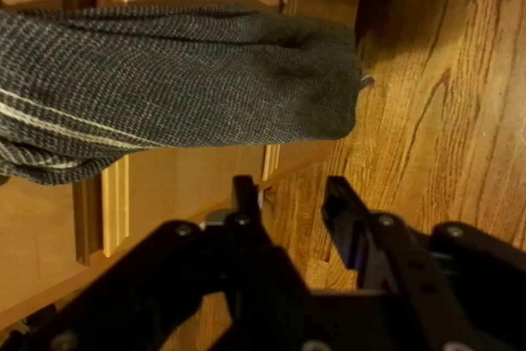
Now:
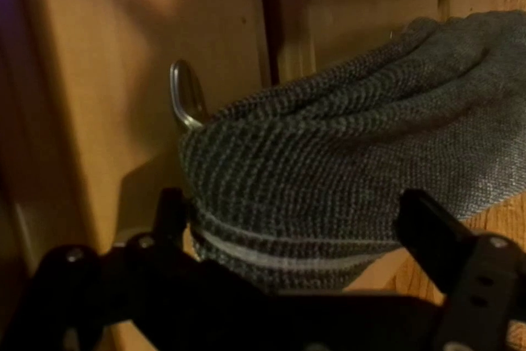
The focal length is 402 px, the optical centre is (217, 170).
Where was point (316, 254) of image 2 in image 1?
[58, 122]
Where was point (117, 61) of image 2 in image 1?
out of view
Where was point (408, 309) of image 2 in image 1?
on the gripper
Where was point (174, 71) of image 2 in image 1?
out of view
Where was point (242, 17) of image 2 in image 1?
out of view
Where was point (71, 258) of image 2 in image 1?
on the gripper
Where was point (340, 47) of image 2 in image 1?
[158, 3]
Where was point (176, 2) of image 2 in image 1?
out of view
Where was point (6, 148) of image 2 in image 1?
out of view
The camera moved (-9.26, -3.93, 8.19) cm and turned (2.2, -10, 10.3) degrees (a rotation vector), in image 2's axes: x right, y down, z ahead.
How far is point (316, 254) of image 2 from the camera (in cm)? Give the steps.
Match in image 1: (58, 122)
Lens distortion: small
Corrected for the turn = (58, 122) rotated by (-2.2, 10, -10.3) degrees = (130, 161)
Shift in x = 130 - 316 = -186 px
Pixels from centre = 130 - 217 = -87 px
Depth = (focal length * move right - pixels from centre * move ahead) / shift = (402 * (-9.26) - (-87) * 8.19) / (-186) = (-3722.52 - (-712.53)) / (-186) = -3009.99 / (-186) = 16.2 cm
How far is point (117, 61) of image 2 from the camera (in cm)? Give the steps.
Match in image 1: out of view, so can't triangulate
Depth: about 13.9 cm
